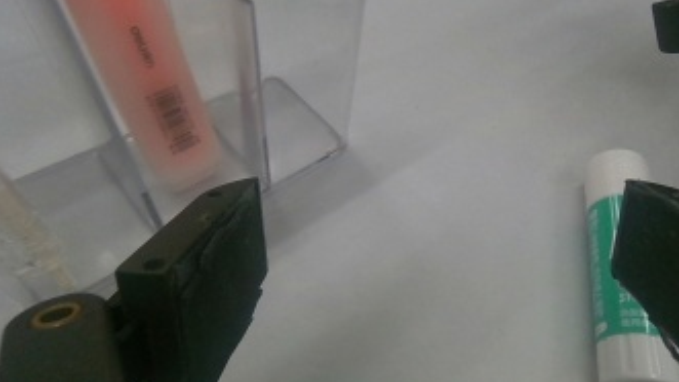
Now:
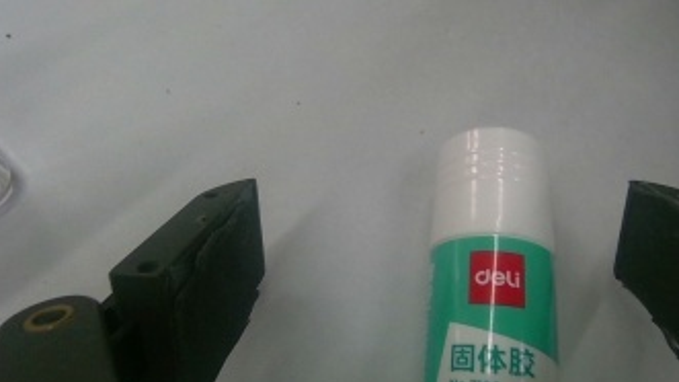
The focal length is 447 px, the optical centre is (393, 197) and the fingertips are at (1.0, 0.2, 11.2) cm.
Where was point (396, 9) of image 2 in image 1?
[540, 85]
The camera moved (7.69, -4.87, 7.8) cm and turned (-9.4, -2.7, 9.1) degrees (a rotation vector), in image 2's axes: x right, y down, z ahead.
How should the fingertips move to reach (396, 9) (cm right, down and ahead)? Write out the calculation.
Match in image 1: (540, 85)
Lens distortion: small
With the camera's turn undone = (540, 85) rotated by (9.4, 2.7, -9.1) degrees = (546, -25)
Disparity in x = 546 - 396 = 150 px
Pixels from centre = 546 - 393 = 153 px
Depth = (focal length * move right - pixels from centre * move ahead) / disparity = (447 * 7.69 - 153 * 7.8) / 150 = (3437.43 - 1193.4) / 150 = 2244.03 / 150 = 15.0 cm
Right of the camera = (x - centre x) * depth / focal length = (396 - 393) * 15.0 / 447 = 0.1 cm
Down from the camera = (y - centre y) * depth / focal length = (9 - 197) * 15.0 / 447 = -6.3 cm
Offset = (right, down, depth) - fingertips = (0.1, -6.3, 15.0) - (1.0, 0.2, 11.2) = (-0.9, -6.5, 3.8) cm
Between the fingers? no
